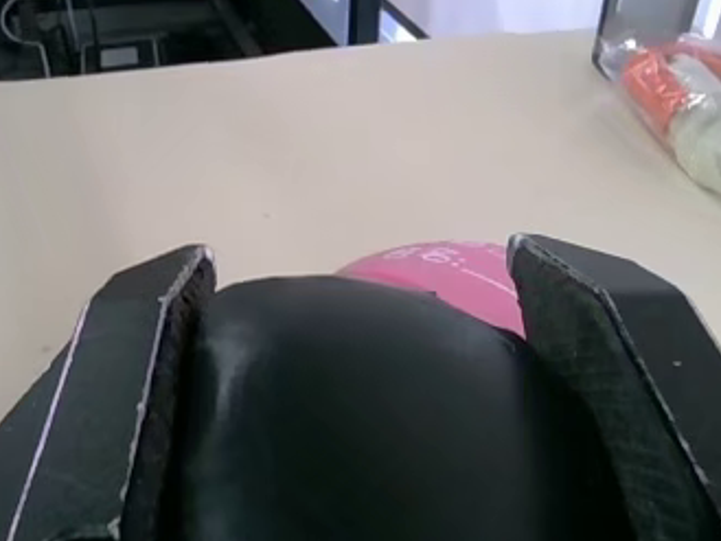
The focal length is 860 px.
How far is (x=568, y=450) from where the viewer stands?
7.4 centimetres

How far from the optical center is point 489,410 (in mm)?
74

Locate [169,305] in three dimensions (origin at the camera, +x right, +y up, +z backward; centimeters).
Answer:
(-1.8, -0.3, -7.8)

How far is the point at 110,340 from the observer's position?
7.2 centimetres

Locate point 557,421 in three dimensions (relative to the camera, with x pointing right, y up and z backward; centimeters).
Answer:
(1.7, -1.3, -7.6)

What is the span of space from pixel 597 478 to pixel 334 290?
0.095ft

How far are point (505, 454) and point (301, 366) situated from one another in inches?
0.72

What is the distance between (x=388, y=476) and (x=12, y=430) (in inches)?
1.16

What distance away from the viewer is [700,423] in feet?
0.212

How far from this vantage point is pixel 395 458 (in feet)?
0.226

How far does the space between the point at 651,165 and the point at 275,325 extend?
2.260 ft

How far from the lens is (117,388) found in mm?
67

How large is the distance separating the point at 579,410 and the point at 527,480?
0.036ft

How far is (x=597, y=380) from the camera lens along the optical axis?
7.6 centimetres

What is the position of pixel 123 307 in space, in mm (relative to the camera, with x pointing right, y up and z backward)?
(-22, -3, -76)

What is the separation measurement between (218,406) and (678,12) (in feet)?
2.649

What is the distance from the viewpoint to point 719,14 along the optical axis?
0.969 meters

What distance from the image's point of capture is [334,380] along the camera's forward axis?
0.241 feet
